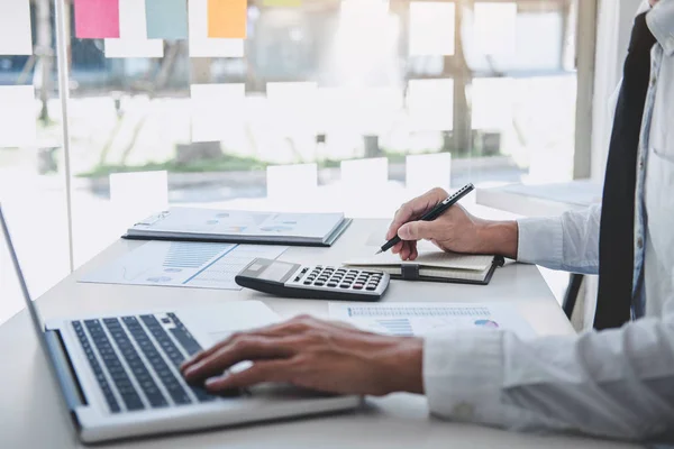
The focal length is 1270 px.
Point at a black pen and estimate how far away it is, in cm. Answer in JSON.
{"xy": [434, 213], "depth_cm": 151.5}
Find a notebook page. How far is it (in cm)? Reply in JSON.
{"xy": [428, 260], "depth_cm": 147.4}
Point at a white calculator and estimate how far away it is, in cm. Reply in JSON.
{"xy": [312, 281], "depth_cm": 136.5}
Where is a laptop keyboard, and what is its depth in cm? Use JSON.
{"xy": [137, 363], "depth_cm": 111.4}
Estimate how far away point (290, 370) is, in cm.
105.4
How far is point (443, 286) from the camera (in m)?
1.402
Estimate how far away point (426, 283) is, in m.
1.418
